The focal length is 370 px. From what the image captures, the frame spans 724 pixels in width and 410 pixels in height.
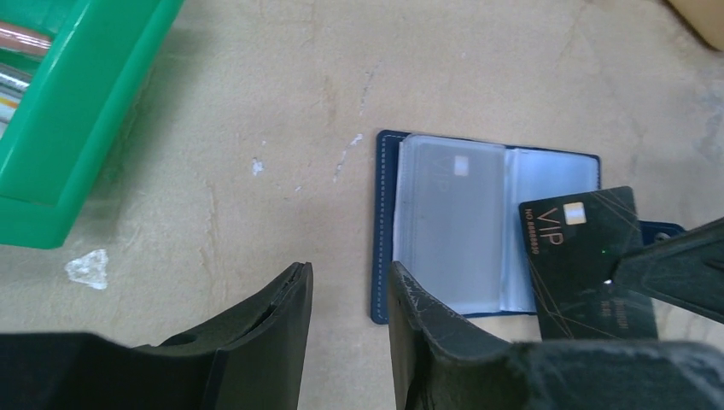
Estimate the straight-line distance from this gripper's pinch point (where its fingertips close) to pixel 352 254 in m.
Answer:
0.047

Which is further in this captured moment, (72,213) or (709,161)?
(709,161)

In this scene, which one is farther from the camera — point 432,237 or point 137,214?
point 432,237

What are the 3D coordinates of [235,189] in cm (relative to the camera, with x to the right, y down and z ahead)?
(-6.4, -0.9, 17.8)

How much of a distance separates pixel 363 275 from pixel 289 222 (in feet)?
0.157

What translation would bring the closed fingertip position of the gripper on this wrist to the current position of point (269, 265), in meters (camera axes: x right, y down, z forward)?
(-0.041, 0.003, 0.034)

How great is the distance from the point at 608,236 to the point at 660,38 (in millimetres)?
195

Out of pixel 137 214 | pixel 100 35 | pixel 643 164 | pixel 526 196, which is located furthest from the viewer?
pixel 643 164

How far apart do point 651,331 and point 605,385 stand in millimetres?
200

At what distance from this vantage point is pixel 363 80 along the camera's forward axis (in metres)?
0.200

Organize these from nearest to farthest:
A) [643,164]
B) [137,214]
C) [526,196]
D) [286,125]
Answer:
1. [137,214]
2. [286,125]
3. [526,196]
4. [643,164]

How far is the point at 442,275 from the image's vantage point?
0.652ft

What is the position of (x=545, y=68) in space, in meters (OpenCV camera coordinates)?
(0.117, -0.092, 0.239)

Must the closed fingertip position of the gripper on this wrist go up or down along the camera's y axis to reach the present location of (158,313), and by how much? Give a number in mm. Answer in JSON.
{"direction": "down", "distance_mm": 23}

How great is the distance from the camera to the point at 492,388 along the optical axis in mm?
38

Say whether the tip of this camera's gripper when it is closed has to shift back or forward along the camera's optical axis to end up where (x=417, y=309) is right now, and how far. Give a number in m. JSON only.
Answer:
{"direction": "back", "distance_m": 0.055}

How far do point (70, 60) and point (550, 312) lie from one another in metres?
0.237

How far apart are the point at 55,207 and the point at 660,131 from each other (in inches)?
14.23

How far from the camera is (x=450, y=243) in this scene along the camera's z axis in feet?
0.657

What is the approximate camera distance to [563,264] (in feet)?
0.631

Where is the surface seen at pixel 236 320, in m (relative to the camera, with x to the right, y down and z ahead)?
(-0.030, 0.026, 0.085)

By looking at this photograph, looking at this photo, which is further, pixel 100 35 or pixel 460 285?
pixel 460 285

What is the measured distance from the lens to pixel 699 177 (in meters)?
0.281

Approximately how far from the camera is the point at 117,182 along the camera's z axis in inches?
6.43

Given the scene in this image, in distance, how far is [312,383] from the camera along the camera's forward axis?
0.613 feet

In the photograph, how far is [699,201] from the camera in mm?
280

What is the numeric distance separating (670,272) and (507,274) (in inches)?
2.93
